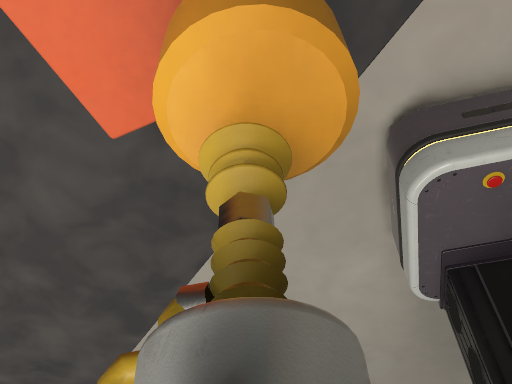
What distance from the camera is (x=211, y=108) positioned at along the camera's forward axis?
114 mm

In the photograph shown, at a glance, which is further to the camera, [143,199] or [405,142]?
[405,142]

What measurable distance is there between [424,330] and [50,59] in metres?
2.089

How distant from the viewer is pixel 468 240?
1.204 meters

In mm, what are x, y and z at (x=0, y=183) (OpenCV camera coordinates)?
(-163, -5, 301)

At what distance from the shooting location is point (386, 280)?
173.7 centimetres

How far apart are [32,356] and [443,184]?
904 mm

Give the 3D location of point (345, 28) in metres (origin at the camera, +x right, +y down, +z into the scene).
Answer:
(0.045, -0.082, 0.236)

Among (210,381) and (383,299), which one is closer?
(210,381)

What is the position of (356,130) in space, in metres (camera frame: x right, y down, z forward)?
(0.270, -0.165, 1.266)

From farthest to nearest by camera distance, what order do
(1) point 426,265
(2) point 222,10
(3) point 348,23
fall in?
1. (1) point 426,265
2. (3) point 348,23
3. (2) point 222,10

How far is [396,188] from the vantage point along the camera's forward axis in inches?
47.20

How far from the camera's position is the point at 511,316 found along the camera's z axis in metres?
1.125

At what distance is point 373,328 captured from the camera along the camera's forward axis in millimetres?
1967

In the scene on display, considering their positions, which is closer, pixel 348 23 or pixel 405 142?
pixel 348 23

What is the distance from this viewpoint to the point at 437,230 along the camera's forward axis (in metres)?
1.174

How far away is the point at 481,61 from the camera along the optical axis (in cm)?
113.5

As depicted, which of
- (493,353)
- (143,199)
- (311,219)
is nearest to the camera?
(143,199)

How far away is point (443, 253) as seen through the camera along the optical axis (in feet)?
4.025

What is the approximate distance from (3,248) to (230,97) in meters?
0.299

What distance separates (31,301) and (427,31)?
1.011 m

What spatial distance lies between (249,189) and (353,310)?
1862mm

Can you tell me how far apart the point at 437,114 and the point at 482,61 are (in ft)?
0.536
